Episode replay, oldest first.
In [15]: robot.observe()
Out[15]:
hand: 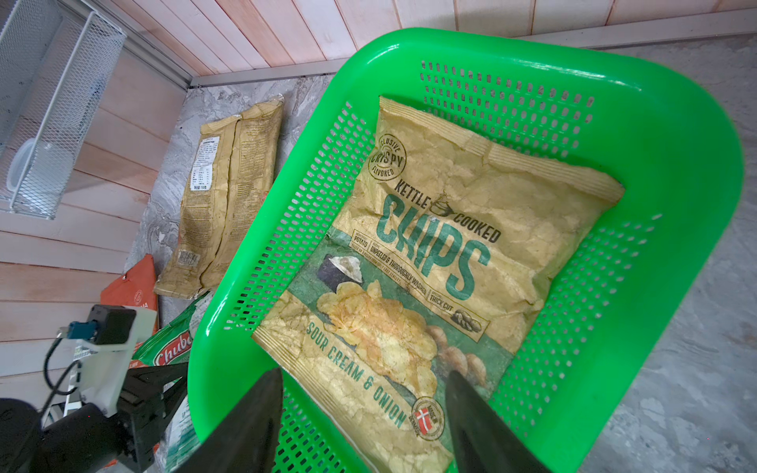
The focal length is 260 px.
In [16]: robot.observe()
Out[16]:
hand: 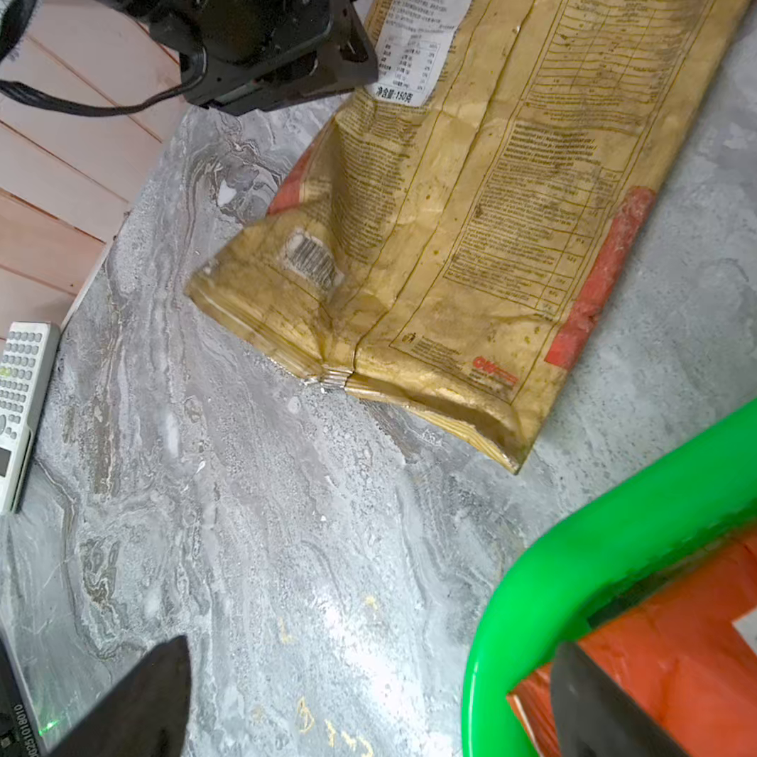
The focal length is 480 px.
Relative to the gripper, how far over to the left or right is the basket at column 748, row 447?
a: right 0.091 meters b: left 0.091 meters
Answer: a
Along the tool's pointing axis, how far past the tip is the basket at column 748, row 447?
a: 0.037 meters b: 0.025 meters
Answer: a
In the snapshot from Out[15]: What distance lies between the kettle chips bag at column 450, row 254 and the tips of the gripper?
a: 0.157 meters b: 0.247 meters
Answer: a
